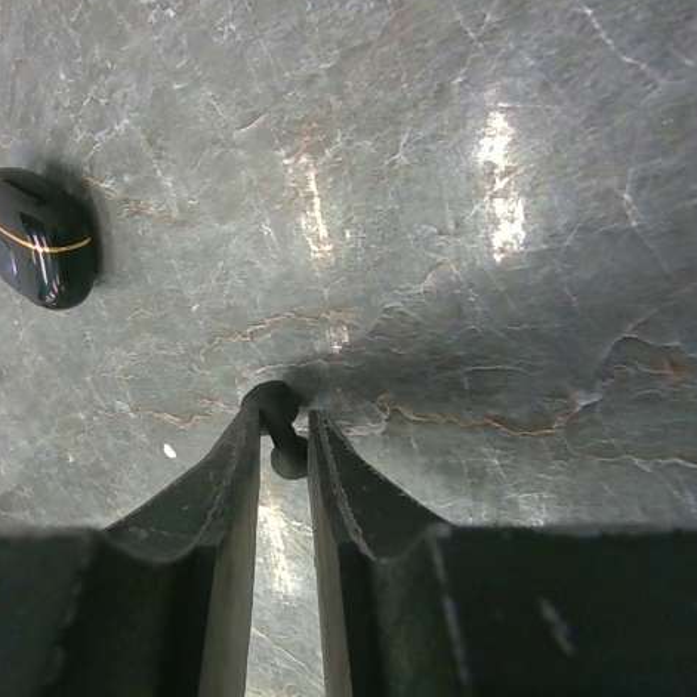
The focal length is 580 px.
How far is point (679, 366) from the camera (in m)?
0.097
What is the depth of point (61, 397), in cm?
27.4
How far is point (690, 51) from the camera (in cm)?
8.1
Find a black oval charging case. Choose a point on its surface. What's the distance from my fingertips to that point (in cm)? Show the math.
Where the fingertips would meet: at (284, 424), depth ≈ 14.9 cm
Black oval charging case: at (33, 224), depth ≈ 18.7 cm
Ahead = object depth - fingertip depth = 18.7 - 14.9 = 3.8 cm
Right of the fingertips ≈ -8.2 cm
Down from the fingertips ≈ -5.9 cm
Distance = sqrt(ahead^2 + right^2 + down^2) = sqrt(3.8^2 + (-8.2)^2 + (-5.9)^2) = 10.8 cm
